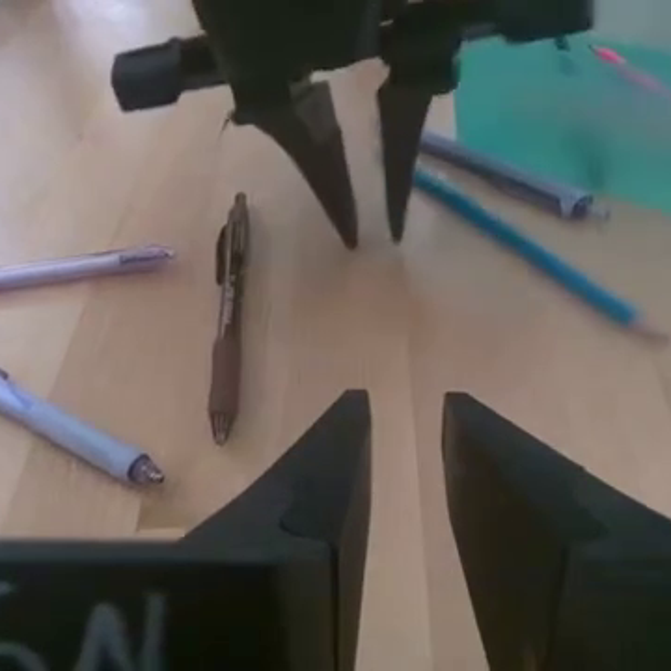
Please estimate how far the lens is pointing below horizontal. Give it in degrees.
49
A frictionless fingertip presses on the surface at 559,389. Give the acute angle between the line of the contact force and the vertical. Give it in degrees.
0
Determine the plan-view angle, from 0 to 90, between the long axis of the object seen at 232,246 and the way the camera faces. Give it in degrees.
1
